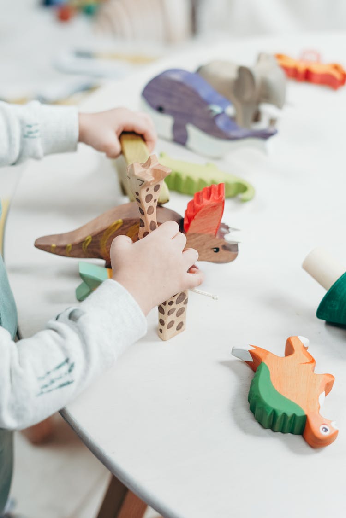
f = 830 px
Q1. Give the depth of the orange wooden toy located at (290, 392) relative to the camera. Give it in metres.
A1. 0.646 m

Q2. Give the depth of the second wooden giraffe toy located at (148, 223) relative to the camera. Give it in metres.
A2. 0.687 m

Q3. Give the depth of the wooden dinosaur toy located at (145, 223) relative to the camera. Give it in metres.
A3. 0.688 m

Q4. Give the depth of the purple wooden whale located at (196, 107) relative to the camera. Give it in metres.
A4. 0.945 m

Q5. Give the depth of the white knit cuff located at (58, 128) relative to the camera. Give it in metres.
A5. 0.870 m

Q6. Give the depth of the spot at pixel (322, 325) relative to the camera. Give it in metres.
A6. 0.726 m

